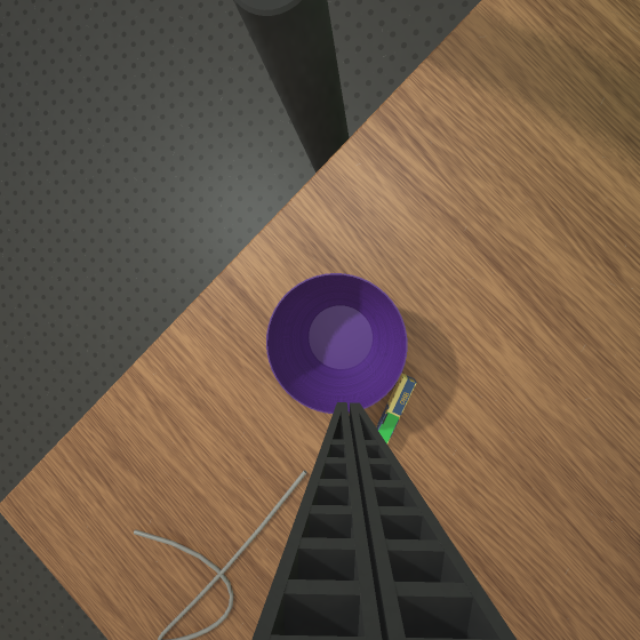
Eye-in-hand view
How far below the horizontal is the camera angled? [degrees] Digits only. 81
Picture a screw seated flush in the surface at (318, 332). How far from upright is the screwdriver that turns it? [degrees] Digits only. 0
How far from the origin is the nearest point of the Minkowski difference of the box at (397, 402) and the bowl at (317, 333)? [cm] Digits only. 2.3
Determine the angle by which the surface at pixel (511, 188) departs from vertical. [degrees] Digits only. 90
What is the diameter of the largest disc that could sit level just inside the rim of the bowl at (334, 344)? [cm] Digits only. 11.8
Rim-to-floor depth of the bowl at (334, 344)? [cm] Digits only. 5.1
